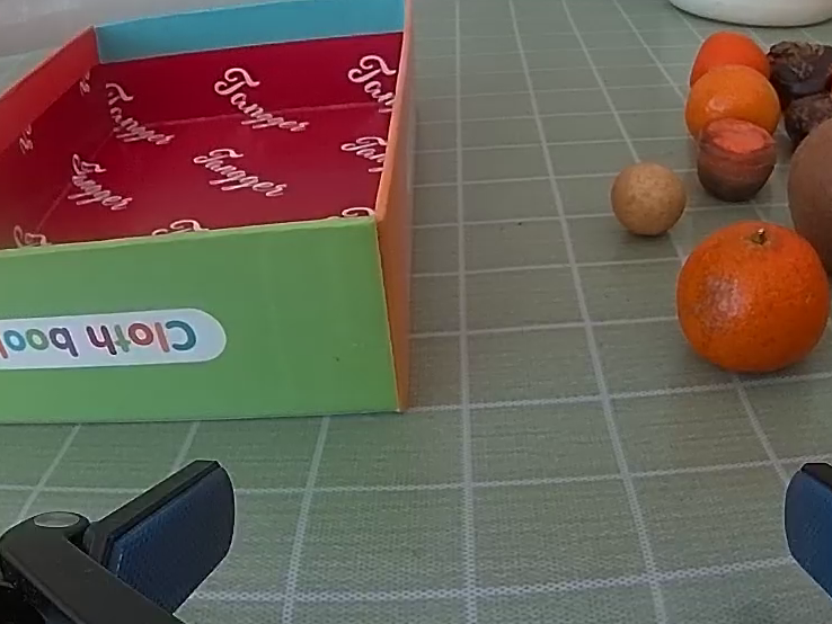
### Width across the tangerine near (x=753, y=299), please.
4.1 cm.

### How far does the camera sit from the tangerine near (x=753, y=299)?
21.0 cm.

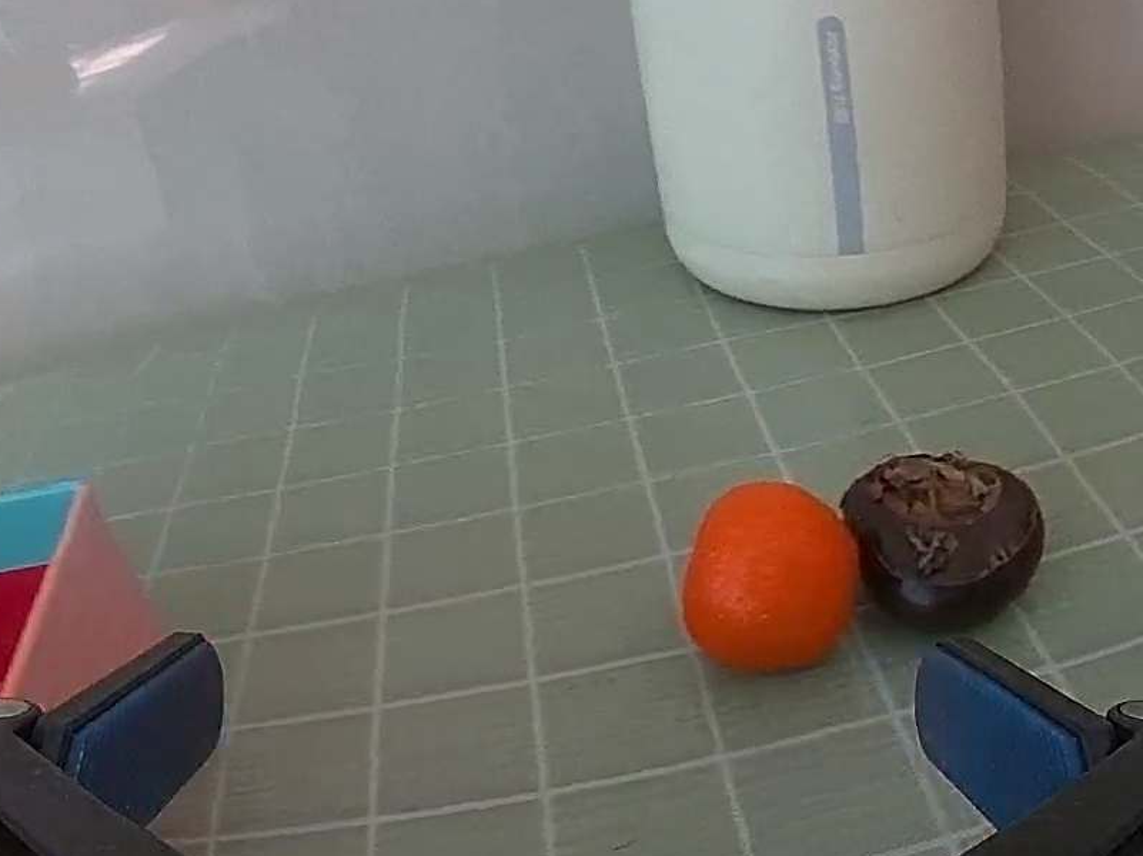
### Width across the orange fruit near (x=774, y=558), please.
3.5 cm.

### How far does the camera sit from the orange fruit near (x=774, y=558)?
20.8 cm.

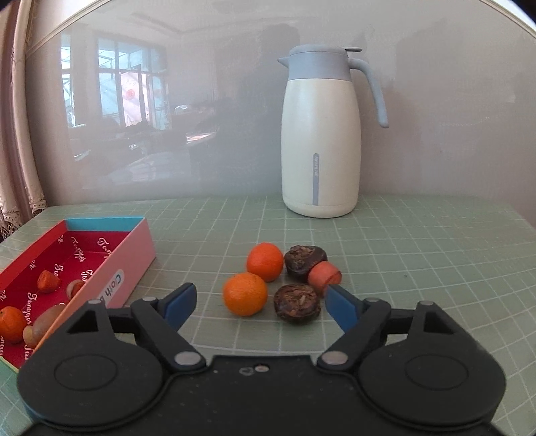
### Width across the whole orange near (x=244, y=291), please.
3.8 cm.

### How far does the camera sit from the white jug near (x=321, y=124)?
32.0 cm.

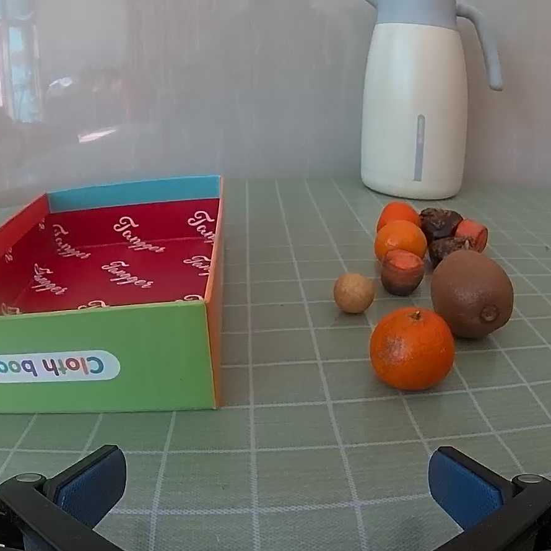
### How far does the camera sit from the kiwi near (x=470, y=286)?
24.1 cm.

